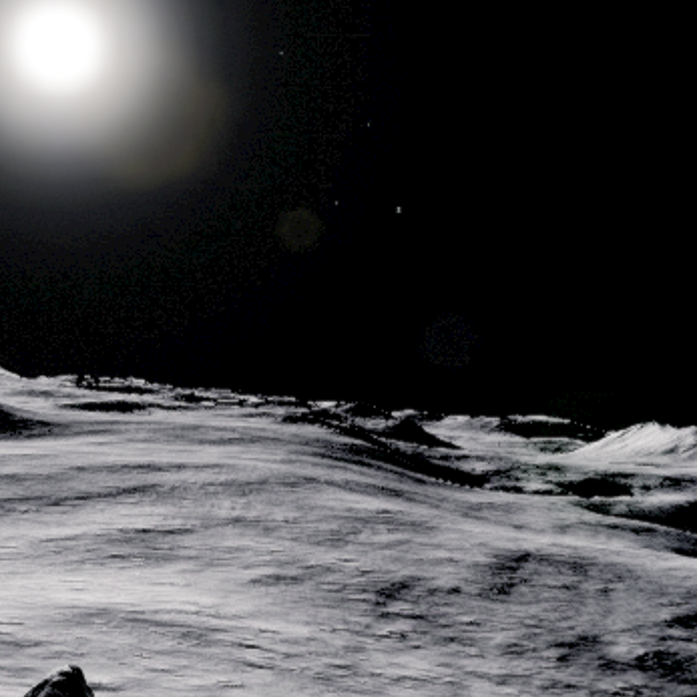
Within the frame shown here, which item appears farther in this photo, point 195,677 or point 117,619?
point 117,619

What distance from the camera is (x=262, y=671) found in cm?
2481

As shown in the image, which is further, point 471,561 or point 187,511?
point 187,511

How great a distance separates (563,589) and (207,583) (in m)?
25.4

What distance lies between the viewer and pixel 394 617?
1499 inches

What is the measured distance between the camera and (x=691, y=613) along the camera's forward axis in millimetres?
45664

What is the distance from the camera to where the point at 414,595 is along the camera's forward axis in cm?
4295

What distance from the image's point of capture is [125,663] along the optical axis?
23.2 m

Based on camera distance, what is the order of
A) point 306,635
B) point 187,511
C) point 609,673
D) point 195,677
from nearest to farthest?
point 195,677
point 306,635
point 609,673
point 187,511

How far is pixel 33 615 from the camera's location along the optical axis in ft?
90.1

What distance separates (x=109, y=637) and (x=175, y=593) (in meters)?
10.7

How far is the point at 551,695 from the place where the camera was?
99.9 feet

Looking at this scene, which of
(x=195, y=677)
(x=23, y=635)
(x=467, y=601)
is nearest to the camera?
(x=195, y=677)

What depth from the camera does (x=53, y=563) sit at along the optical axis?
44.6 m

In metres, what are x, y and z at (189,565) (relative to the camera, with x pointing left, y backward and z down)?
(10.52, -45.06, 14.41)

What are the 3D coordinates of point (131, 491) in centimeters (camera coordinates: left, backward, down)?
(2425, -7500, 1593)

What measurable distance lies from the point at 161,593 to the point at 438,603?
1689 centimetres

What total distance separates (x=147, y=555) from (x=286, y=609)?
15.9 metres

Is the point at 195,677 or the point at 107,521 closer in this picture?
the point at 195,677

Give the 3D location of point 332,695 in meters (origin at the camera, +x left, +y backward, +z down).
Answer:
(0.51, -23.81, 12.01)

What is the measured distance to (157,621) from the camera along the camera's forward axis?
95.7 feet

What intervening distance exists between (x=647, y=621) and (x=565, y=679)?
13.8m

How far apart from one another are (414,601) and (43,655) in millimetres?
24279
